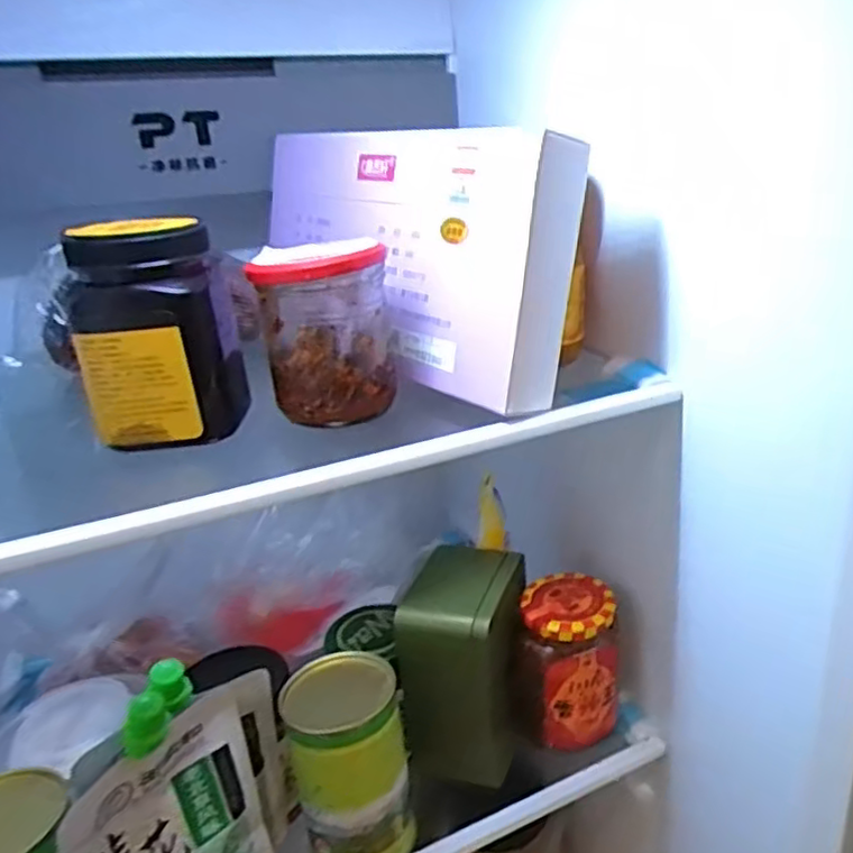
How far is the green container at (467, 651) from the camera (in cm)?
51.2
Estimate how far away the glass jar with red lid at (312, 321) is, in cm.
39.4
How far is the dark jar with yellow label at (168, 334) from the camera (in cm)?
36.3
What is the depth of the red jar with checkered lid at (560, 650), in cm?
52.5
